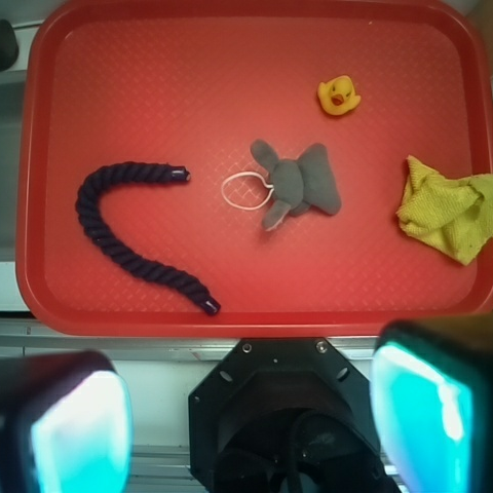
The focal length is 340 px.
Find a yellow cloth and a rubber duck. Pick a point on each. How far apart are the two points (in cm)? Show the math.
Yellow cloth: at (453, 214), depth ≈ 27.5 cm
Rubber duck: at (339, 98), depth ≈ 28.6 cm
Gap in the image plane ≈ 13.7 cm
Depth gap = 28.6 − 27.5 = 1.1 cm
Total distance = √(gap in the image plane² + depth gap²) = √(13.7² + 1.1²) = 13.7 cm
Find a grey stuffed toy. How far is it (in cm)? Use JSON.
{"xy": [301, 184], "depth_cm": 27.1}
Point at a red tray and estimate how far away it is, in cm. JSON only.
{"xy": [249, 41], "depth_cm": 29.3}
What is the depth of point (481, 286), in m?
0.28
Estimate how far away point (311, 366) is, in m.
0.27
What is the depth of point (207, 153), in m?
0.29
